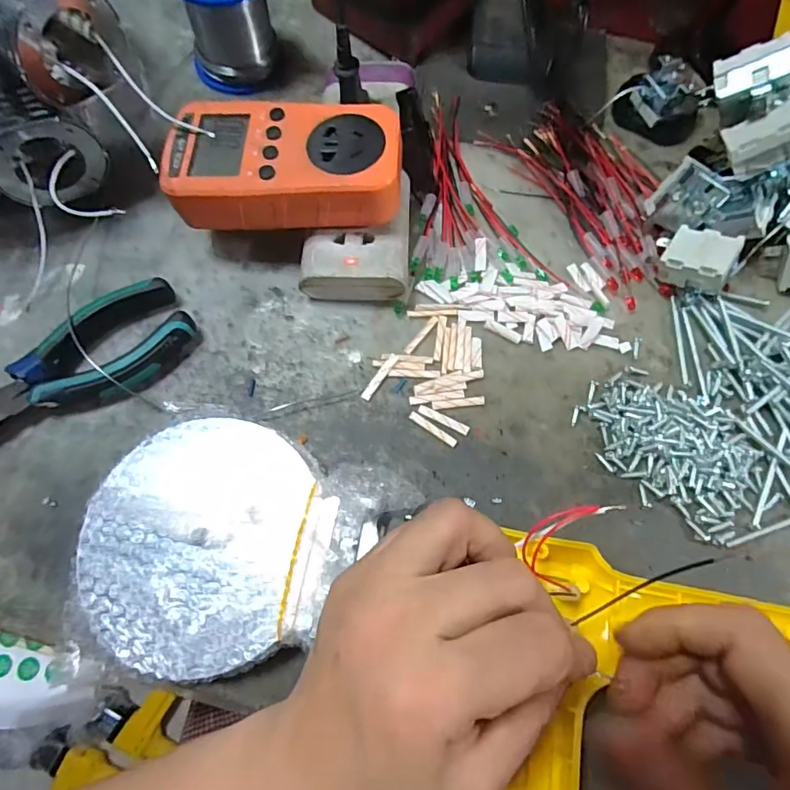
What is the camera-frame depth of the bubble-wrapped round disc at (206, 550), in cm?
23.7
